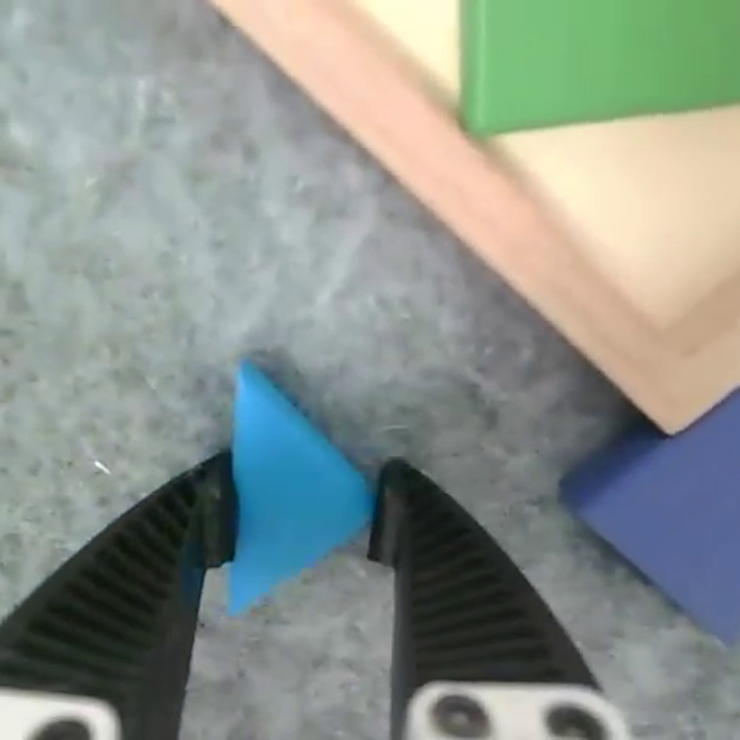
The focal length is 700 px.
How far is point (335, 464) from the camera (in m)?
0.116
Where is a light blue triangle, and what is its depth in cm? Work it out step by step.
Position in the image: (285, 494)
Endpoints: (235, 487), (372, 492)
Span in the image = √((372 - 235)² + (492 - 487)²) = 137 px
Actual span ≈ 2.4 cm
Distance from the camera = focal length · actual span / span in the image = 700 · 2.4 / 137 = 12.3 cm
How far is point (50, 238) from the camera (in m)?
0.106
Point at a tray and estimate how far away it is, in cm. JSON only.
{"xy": [524, 232], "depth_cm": 9.9}
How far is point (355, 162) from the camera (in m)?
0.101
